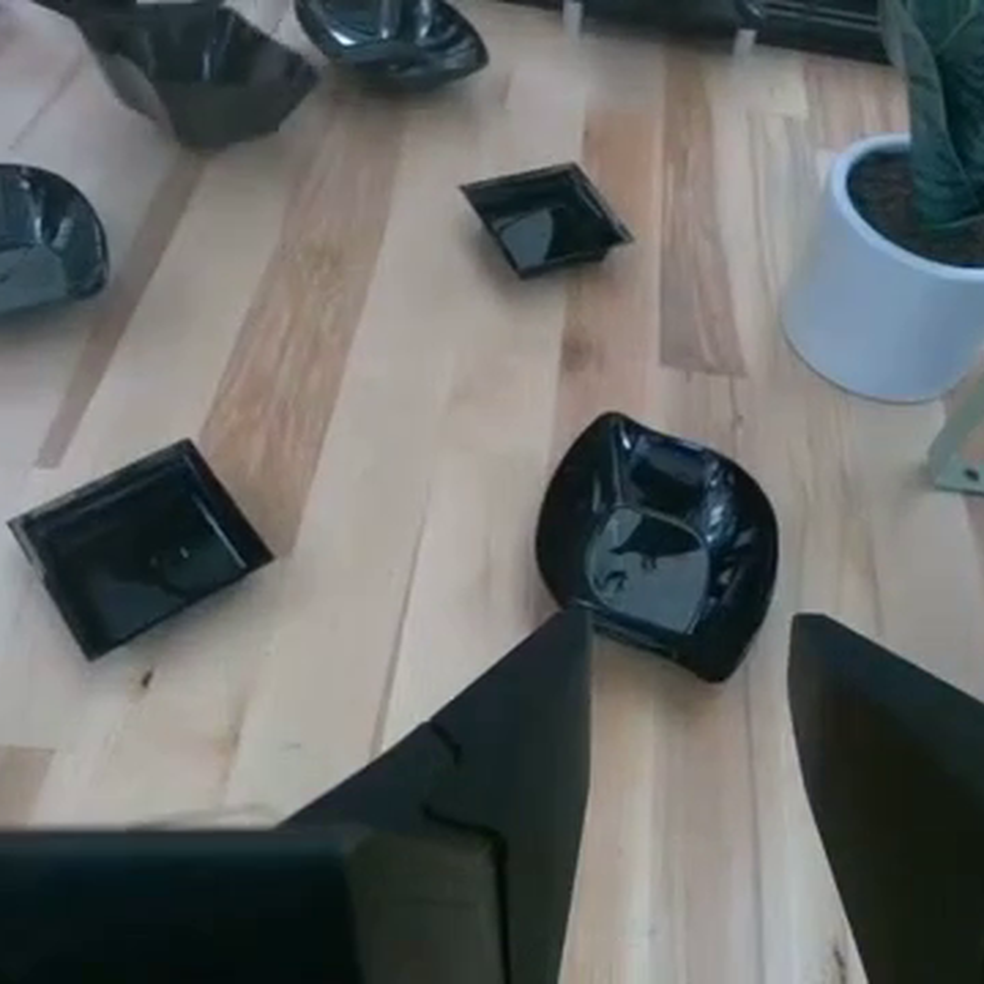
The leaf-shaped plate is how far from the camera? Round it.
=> 31 cm
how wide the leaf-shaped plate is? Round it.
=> 8 cm
